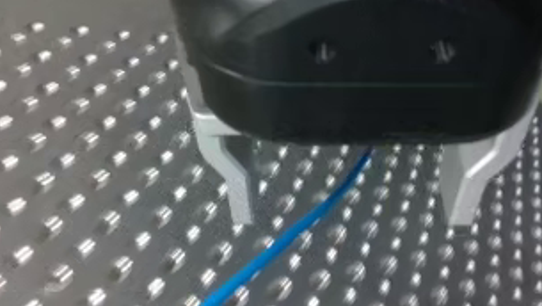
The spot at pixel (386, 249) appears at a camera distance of 10 in.
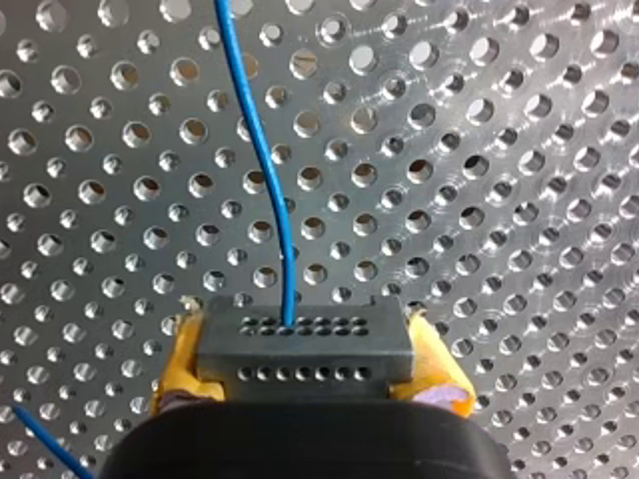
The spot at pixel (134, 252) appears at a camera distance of 9 in.
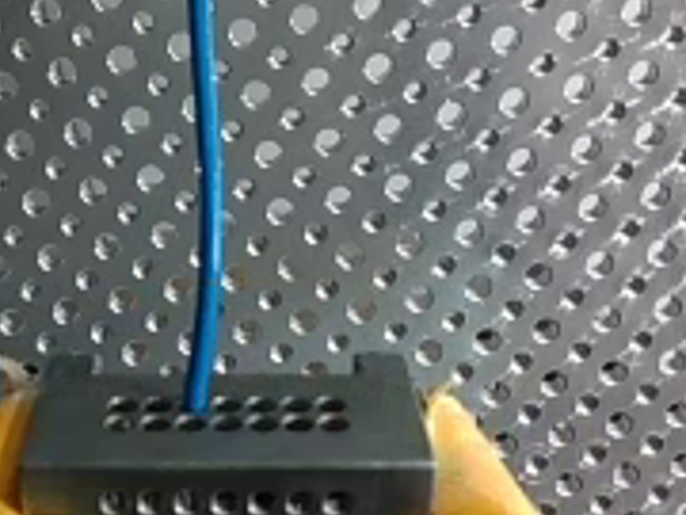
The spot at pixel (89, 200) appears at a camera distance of 15 in.
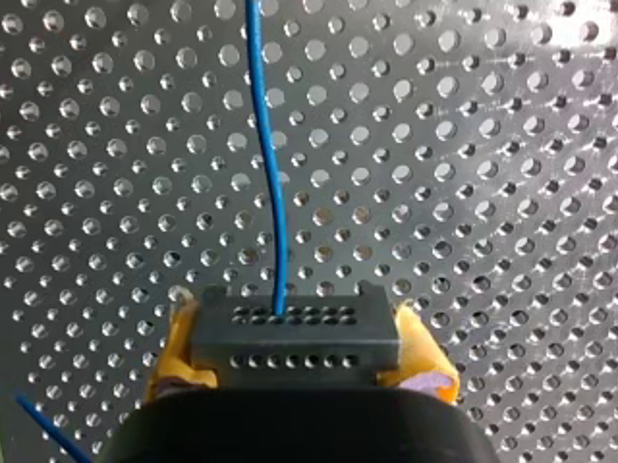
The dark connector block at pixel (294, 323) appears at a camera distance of 5 in.
